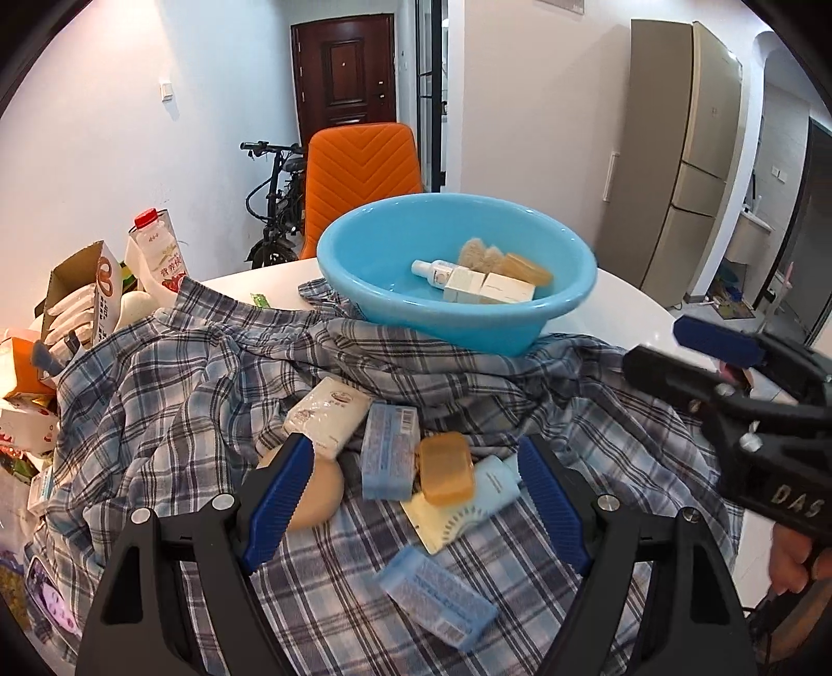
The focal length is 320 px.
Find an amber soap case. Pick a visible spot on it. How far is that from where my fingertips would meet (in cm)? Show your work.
Where the fingertips would meet: at (415, 434), depth ≈ 13.1 cm
Amber soap case: at (446, 468), depth ≈ 23.6 cm
Ahead = object depth − fingertip depth = 23.6 − 13.1 = 10.5 cm
Right of the fingertips ≈ 2.4 cm
Down from the fingertips ≈ 5.6 cm
Distance = √(ahead² + right² + down²) = √(10.5² + 2.4² + 5.6²) = 12.1 cm
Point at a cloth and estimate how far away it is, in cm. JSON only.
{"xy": [182, 385], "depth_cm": 29.7}
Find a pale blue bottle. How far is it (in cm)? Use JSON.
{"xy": [494, 481], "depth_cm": 23.6}
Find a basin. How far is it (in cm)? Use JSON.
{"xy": [395, 245], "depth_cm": 43.7}
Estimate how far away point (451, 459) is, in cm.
24.1
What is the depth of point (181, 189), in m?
0.938
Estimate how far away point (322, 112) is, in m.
2.955
